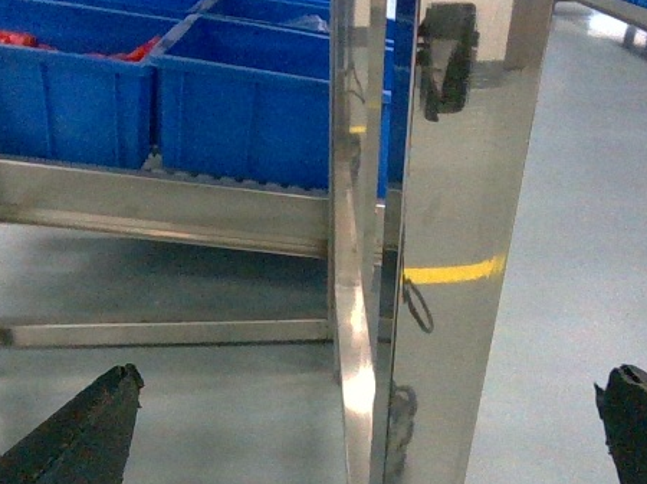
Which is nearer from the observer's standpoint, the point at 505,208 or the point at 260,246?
the point at 505,208

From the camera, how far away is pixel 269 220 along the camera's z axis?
881 millimetres

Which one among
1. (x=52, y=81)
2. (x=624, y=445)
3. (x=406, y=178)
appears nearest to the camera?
(x=624, y=445)

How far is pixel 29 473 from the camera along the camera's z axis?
7.3 centimetres

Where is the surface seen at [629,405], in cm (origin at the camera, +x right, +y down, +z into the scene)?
(4.8, 2.6, 9.0)

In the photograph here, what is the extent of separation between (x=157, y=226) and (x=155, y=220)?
1.1cm

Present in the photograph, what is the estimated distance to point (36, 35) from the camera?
1.073 m

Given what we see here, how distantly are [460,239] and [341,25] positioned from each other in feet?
1.769

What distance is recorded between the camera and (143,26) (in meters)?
1.071

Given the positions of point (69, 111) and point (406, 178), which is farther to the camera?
point (69, 111)

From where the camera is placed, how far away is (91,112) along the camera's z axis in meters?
0.832

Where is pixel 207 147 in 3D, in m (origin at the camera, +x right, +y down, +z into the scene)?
(-0.176, -0.144, 0.876)

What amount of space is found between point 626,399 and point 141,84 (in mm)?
827

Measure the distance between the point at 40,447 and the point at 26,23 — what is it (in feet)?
3.911

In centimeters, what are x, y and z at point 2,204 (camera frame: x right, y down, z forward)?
(-47.9, -5.5, 84.9)

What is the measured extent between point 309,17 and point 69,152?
0.796 m

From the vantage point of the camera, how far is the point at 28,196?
84.1 centimetres

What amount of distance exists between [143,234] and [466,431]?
0.729 m

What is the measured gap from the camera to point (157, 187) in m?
0.843

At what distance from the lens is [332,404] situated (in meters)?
0.867

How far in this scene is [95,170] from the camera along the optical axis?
32.66 inches

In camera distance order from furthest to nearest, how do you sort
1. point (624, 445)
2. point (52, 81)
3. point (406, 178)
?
point (52, 81)
point (406, 178)
point (624, 445)
